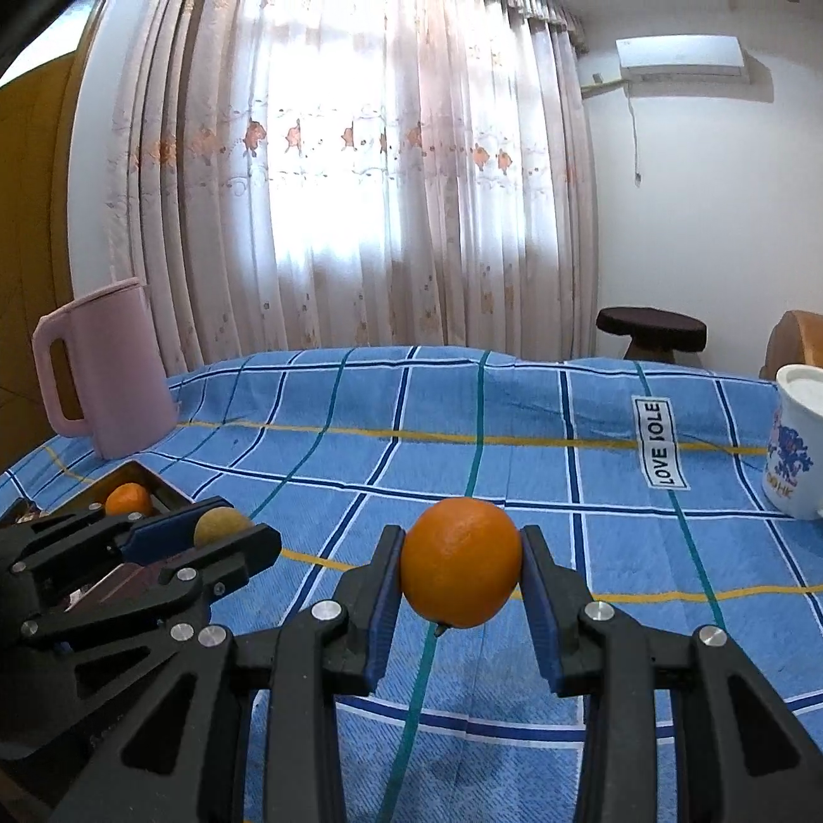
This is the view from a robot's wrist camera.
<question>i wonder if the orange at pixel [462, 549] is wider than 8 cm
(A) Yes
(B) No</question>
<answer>B</answer>
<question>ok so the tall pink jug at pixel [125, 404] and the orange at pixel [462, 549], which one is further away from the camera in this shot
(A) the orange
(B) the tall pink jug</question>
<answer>B</answer>
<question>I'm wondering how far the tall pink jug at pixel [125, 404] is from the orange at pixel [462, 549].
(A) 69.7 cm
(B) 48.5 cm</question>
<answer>B</answer>
